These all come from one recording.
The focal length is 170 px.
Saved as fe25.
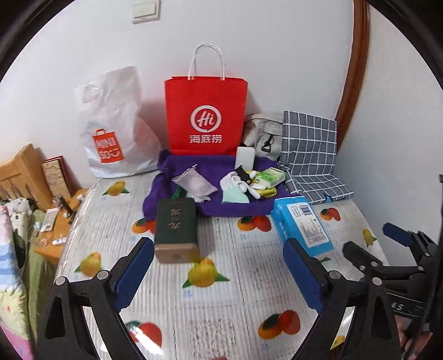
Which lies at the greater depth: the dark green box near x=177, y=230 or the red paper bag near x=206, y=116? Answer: the red paper bag
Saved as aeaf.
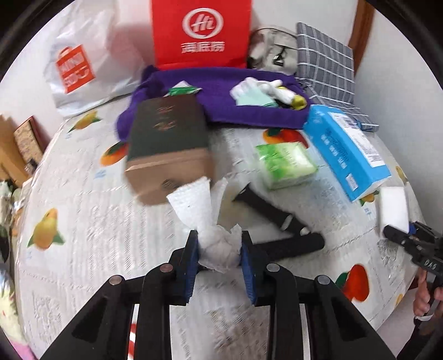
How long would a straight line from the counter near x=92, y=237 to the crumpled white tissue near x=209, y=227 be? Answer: approximately 5.5 in
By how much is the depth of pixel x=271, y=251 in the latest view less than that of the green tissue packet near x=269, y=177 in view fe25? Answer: 11.1 in
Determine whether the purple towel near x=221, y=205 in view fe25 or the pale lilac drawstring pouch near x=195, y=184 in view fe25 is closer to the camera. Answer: the purple towel
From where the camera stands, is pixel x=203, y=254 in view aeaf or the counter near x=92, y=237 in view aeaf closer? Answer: pixel x=203, y=254 in view aeaf
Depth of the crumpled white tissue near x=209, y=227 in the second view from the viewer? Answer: approximately 4.7 in
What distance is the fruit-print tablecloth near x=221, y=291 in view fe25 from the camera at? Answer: approximately 10.8 in
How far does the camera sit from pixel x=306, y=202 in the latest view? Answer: approximately 7.4 in
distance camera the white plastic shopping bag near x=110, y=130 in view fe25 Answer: approximately 13.6 in
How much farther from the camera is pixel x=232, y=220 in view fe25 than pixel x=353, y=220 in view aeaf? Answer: 8.7 in
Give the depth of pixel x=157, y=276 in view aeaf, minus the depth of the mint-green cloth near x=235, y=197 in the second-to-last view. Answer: -14.0 in
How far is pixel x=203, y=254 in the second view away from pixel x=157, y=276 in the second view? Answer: approximately 1.8 in
